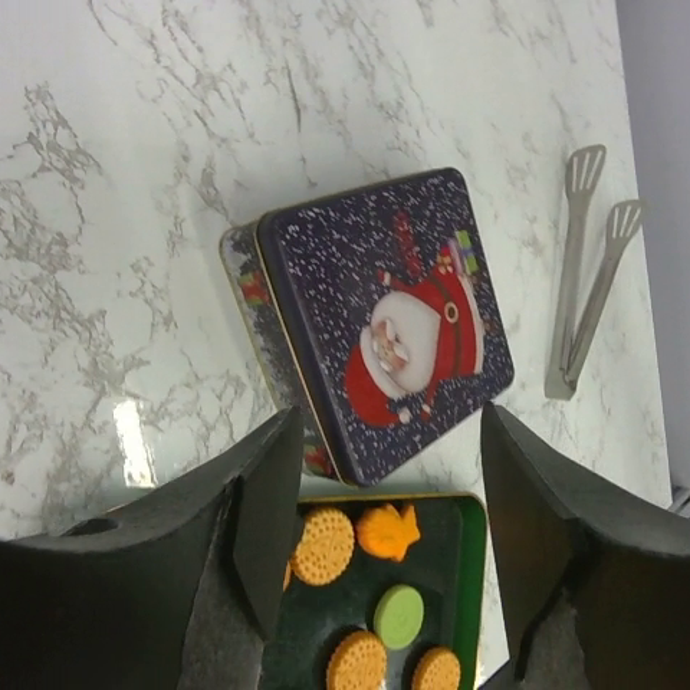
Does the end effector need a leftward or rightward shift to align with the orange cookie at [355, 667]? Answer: Left
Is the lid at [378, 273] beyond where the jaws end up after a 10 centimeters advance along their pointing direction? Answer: Yep
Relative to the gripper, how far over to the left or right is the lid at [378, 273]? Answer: Left 0.8 centimeters
